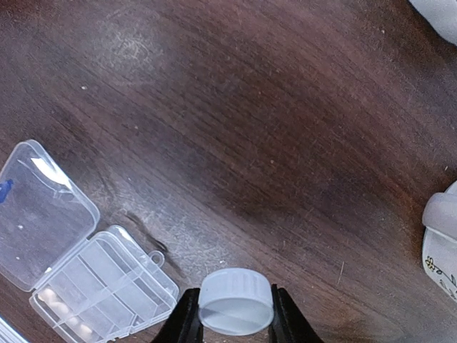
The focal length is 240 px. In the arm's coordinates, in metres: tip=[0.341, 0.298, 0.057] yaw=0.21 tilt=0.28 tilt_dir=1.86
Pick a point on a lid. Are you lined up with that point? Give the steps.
Lid: pixel (235, 299)
Spot straight below the gripper: (235, 299)
Gap right in the image ~ 0.001 m
Gap up in the image ~ 0.013 m
Image right, in the arm's axes = (cos(yaw), sin(yaw)) = (cos(0.21), sin(0.21)) = (0.978, 0.208)
Image up, in the arm's axes = (-sin(yaw), cos(yaw)) = (-0.208, 0.978)
Move = gap right * image right + gap up * image up = 0.001 * (0.978, 0.208) + 0.013 * (-0.208, 0.978) = (-0.002, 0.013) m
New position = tip + move = (0.341, 0.298) + (-0.002, 0.013) = (0.339, 0.311) m
Length of the move = sqrt((-0.002)**2 + 0.013**2) = 0.013 m
Lined up (within 0.02 m)? 0.013 < 0.02, so yes
